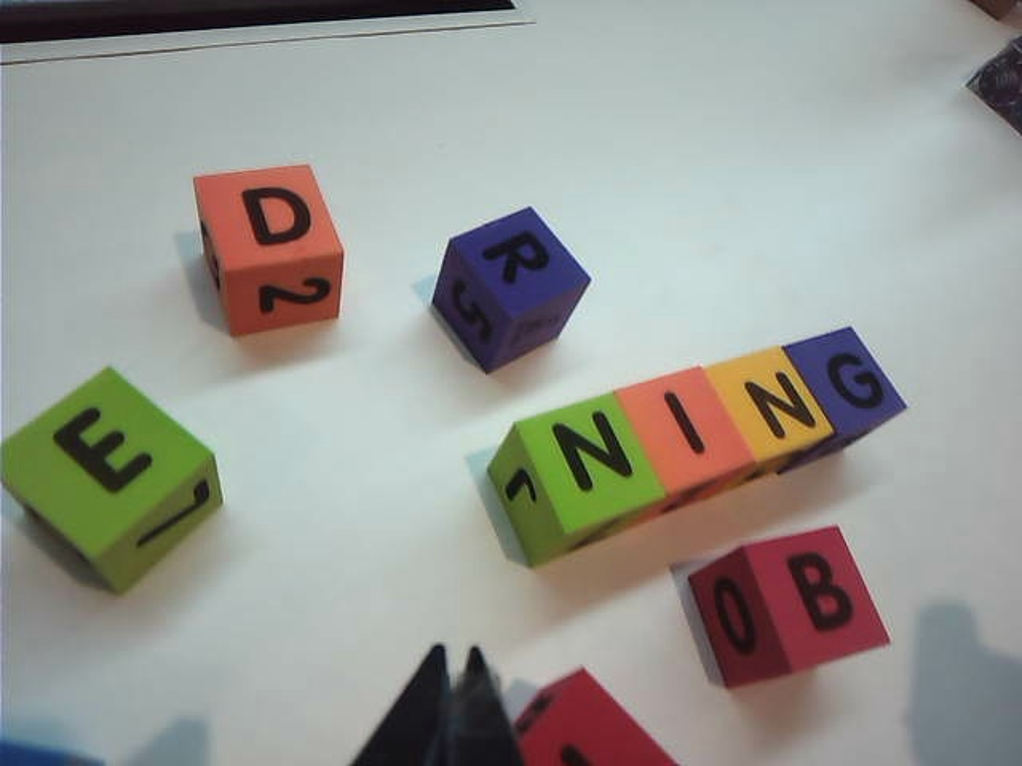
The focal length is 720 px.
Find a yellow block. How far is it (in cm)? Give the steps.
Location: (772, 406)
Edges: (747, 356), (795, 453)
Size in pixels = sqrt((795 - 747)**2 + (453 - 356)**2) = 108 px
Real size ~ 5.1 cm
Depth = focal length * real size / size in pixels = 720 * 5.1 / 108 = 34.0 cm
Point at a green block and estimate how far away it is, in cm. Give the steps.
Location: (104, 469)
Edges: (48, 409), (179, 540)
Size in pixels = sqrt((179 - 48)**2 + (540 - 409)**2) = 185 px
Real size ~ 6.6 cm
Depth = focal length * real size / size in pixels = 720 * 6.6 / 185 = 25.7 cm
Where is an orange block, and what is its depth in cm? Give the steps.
Location: (272, 243)
Edges: (259, 170), (287, 324)
Size in pixels = sqrt((287 - 259)**2 + (324 - 170)**2) = 157 px
Real size ~ 6.9 cm
Depth = focal length * real size / size in pixels = 720 * 6.9 / 157 = 31.6 cm
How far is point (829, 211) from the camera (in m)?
0.506
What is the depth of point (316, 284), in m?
0.327
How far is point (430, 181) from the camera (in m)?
0.418
